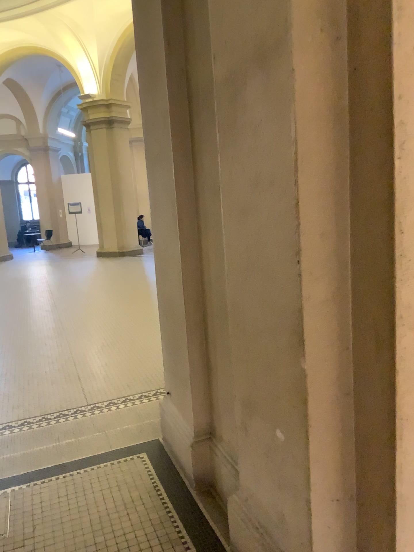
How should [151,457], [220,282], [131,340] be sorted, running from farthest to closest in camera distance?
[131,340] → [151,457] → [220,282]

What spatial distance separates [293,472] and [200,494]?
1.08 metres

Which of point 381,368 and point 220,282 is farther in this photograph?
point 220,282

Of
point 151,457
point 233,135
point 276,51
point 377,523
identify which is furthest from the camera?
point 151,457

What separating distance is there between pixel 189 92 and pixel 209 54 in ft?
1.36

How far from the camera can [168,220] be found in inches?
96.9

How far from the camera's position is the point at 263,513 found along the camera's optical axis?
1700mm

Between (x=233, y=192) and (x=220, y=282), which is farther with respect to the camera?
(x=220, y=282)

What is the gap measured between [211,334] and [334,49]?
143 centimetres

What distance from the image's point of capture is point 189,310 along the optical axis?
2354mm

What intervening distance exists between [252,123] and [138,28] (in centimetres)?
134

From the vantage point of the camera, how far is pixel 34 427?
3.19m

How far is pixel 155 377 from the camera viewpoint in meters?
4.04

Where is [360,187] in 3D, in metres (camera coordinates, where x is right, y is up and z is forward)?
(0.43, 0.23, 1.27)

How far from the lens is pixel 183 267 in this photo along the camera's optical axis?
7.62ft

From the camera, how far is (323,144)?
1.29 meters

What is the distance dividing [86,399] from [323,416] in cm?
266

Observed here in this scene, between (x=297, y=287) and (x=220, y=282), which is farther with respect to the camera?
(x=220, y=282)

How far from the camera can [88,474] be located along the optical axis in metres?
2.61

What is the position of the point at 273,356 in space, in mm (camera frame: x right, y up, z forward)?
(223, -283, 1511)

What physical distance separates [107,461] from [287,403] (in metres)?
1.66

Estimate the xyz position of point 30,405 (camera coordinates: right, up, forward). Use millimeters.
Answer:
(-1378, -1061, 3594)

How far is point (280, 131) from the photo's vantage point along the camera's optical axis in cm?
131
